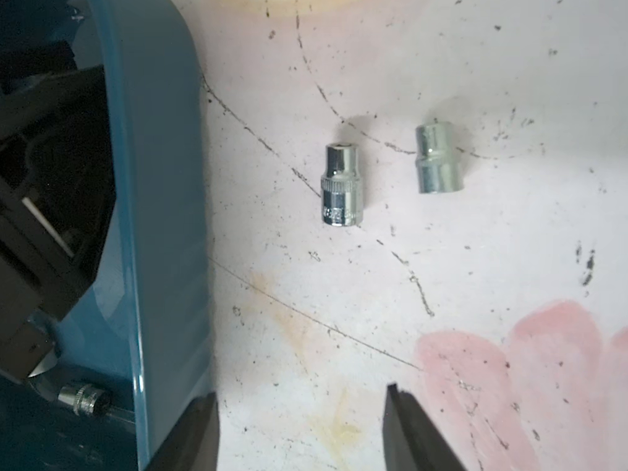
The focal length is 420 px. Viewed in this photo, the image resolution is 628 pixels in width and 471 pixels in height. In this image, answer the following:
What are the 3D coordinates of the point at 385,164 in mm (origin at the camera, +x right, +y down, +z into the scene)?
(28, -27, 166)

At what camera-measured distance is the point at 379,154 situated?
165 mm

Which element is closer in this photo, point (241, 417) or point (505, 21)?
point (505, 21)

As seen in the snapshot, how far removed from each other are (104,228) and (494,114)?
145 mm

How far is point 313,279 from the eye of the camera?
0.190 m

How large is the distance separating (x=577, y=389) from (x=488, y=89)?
11.2 cm

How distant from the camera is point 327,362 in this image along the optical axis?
20.1 cm

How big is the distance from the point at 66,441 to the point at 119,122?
0.213 metres

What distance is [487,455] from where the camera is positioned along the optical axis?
0.191m

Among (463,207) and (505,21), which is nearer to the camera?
(505,21)

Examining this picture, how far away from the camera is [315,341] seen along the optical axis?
0.656ft

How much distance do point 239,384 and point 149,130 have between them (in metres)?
0.137

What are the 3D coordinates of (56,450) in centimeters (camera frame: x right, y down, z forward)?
(-14.7, 11.2, 24.6)

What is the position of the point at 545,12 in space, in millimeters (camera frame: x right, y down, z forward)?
(77, -70, 135)

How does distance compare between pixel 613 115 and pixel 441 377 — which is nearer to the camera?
pixel 613 115

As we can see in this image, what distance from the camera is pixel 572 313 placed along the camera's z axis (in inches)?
6.40

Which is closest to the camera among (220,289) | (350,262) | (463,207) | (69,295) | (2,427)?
(69,295)

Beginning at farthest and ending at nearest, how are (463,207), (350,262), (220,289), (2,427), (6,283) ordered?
(2,427)
(220,289)
(350,262)
(463,207)
(6,283)

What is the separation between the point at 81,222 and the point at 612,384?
19.8 centimetres

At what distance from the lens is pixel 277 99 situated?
0.170 meters

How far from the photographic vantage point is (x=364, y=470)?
0.698 ft

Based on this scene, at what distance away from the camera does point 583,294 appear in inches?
6.28

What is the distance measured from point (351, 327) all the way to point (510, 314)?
0.211 feet
